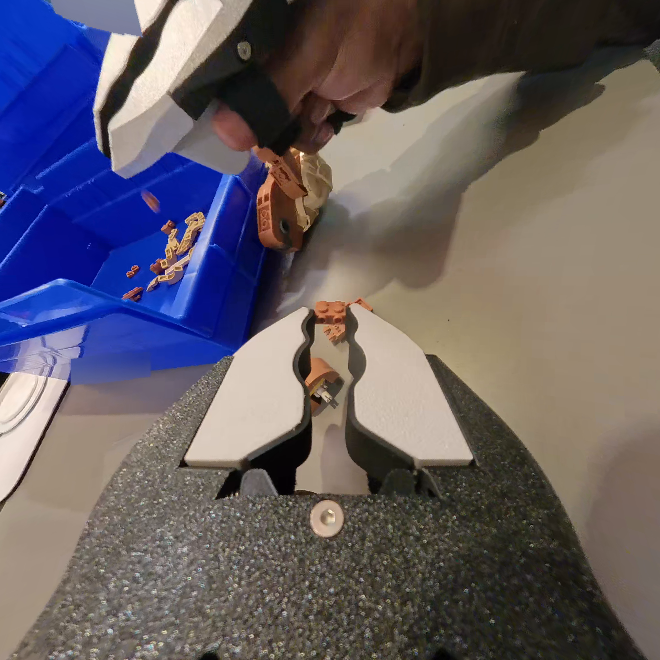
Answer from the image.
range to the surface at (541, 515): 5.4 centimetres
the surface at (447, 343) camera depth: 17.2 centimetres
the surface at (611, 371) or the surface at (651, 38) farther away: The surface at (651, 38)
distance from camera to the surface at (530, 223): 18.5 centimetres
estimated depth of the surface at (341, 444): 17.1 centimetres
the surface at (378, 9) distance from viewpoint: 13.8 centimetres
